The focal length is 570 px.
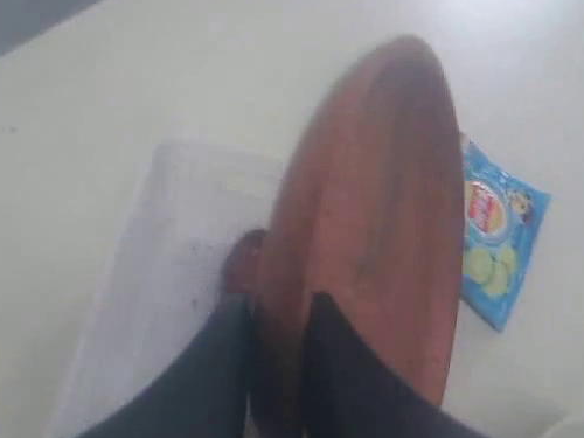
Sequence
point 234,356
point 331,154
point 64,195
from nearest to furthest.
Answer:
point 234,356 < point 331,154 < point 64,195

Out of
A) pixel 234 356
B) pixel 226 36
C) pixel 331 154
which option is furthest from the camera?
pixel 226 36

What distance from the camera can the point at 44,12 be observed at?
0.488m

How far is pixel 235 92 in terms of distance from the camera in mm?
489

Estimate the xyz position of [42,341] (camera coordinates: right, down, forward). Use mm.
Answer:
(-158, 77, 368)

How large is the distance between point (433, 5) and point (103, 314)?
45.2 centimetres

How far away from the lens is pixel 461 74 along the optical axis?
55.8 cm

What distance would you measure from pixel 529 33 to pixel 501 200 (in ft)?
0.873

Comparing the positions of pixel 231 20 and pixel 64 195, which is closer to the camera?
pixel 64 195

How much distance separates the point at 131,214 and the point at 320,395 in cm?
35.0

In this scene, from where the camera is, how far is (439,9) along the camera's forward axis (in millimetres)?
597

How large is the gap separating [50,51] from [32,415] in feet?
0.939

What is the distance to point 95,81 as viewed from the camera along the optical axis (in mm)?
465

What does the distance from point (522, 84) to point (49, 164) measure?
44.2 centimetres

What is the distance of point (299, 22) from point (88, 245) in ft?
0.963

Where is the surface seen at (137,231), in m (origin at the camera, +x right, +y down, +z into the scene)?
(-0.112, 0.009, 0.414)

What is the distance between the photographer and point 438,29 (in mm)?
583

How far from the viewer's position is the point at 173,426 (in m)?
0.069

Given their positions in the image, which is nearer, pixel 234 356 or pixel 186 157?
pixel 234 356

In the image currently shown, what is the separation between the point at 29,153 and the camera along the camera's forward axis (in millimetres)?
424

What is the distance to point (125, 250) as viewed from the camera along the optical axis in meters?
0.406

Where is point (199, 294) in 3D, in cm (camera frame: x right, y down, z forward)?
(-6.4, 5.3, 40.0)

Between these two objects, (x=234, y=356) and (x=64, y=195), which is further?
(x=64, y=195)
